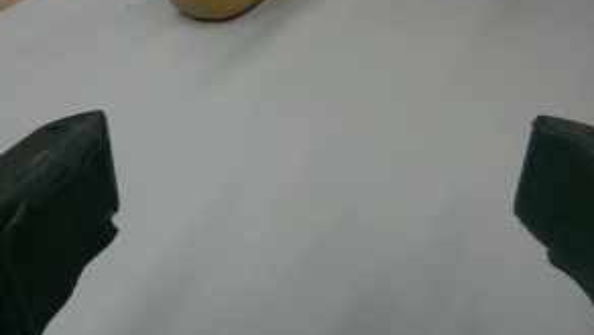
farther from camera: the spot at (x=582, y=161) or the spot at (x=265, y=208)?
I'd go with the spot at (x=265, y=208).
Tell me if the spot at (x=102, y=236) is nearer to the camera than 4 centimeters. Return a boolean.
False
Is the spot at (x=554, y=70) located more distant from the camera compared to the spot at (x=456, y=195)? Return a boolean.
True
